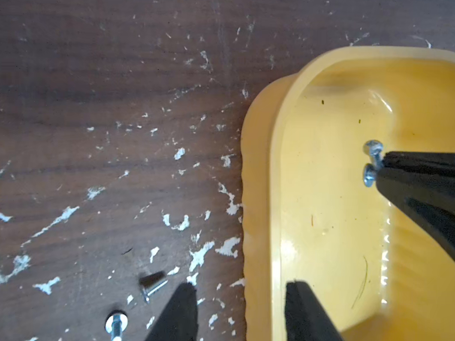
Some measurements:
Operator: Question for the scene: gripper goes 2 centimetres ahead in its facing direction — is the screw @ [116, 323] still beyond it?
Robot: yes
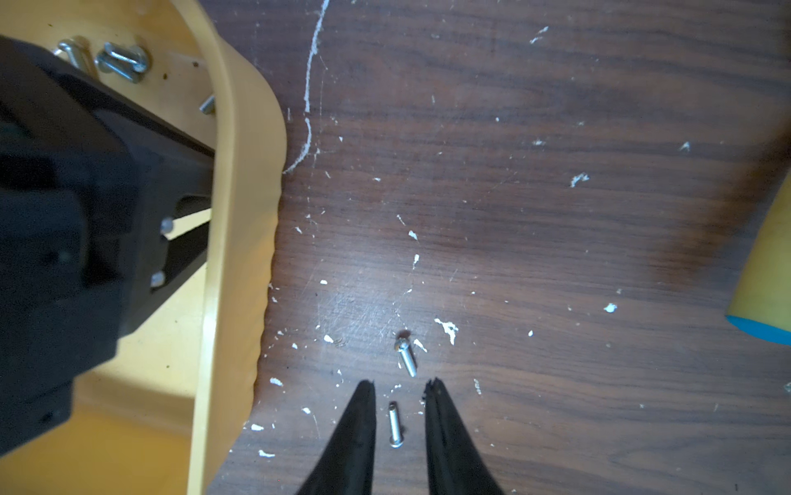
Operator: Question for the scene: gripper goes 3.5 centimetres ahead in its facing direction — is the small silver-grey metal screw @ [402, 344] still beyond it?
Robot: yes
